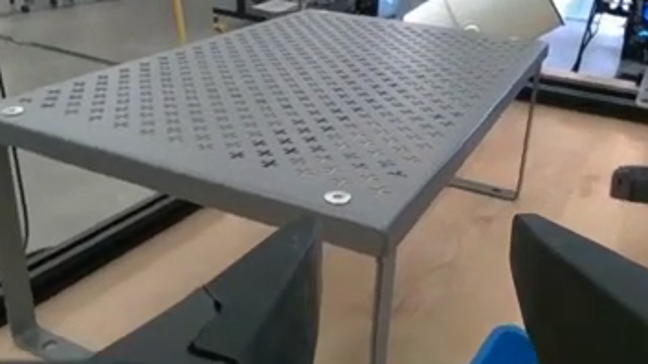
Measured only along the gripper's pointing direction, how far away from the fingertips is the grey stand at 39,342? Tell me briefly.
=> The grey stand at 39,342: 166 millimeters.
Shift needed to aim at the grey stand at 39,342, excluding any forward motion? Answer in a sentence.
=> Move 188 millimeters to the left and 164 millimeters down.
